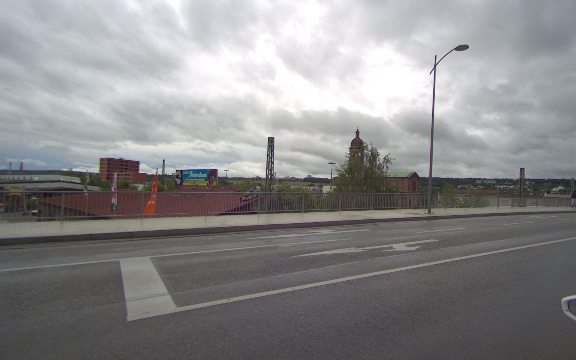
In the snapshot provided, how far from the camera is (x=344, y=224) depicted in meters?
8.38

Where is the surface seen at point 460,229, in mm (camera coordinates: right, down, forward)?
(4909, 1310, 8496)

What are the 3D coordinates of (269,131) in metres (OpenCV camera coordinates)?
(-1.55, -3.59, 21.81)

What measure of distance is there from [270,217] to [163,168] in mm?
70349

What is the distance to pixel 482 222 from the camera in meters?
11.4

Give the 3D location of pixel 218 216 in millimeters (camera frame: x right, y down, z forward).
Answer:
(-2311, 1057, 9553)

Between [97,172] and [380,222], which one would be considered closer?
[380,222]

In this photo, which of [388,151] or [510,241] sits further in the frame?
[388,151]

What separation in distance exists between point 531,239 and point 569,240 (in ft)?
3.56

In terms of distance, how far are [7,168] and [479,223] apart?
53.1 feet

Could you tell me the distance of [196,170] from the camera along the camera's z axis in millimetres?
37066

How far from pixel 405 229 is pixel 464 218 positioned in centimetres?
720

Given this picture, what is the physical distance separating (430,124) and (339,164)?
16.0 meters

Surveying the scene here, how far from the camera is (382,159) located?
27.1 meters

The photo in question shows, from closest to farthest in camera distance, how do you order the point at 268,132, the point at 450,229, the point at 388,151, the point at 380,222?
the point at 450,229, the point at 380,222, the point at 268,132, the point at 388,151

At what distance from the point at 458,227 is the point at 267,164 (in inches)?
572

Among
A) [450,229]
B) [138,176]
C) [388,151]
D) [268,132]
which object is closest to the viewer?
[450,229]

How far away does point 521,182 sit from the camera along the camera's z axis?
4275 cm

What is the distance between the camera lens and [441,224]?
973 centimetres

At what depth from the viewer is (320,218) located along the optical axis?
10.1 m

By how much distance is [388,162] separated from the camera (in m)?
27.3

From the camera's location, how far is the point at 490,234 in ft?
23.8

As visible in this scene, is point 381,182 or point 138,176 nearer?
point 138,176
